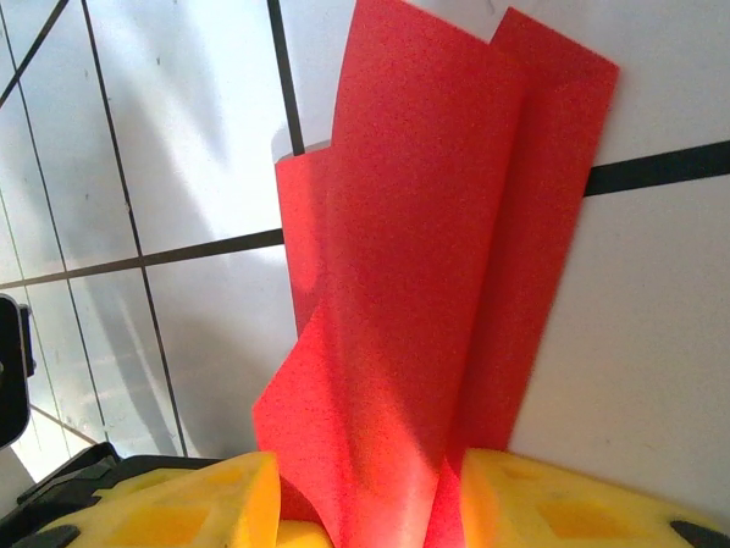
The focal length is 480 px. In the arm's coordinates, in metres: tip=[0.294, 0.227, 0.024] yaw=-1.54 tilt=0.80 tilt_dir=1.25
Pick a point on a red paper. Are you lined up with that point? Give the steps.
Red paper: pixel (460, 128)
Going straight down, the gripper lands at: (375, 471)
Error right in the picture ≈ 0.017 m
Error up in the picture ≈ 0.062 m
Picture right, in the arm's axes = (cos(yaw), sin(yaw)) = (cos(-1.54), sin(-1.54)) = (0.031, -1.000)
Picture up, in the arm's axes = (-sin(yaw), cos(yaw)) = (1.000, 0.031)
Move = error right · picture right + error up · picture up = 0.017 · (0.031, -1.000) + 0.062 · (1.000, 0.031) = (0.063, -0.015) m
Target = tip + move = (0.294, 0.227) + (0.063, -0.015) = (0.357, 0.212) m
Distance to move = √(0.063² + (-0.015)²) = 0.065 m
Lined up (within 0.02 m)? 0.065 ≥ 0.02, so no
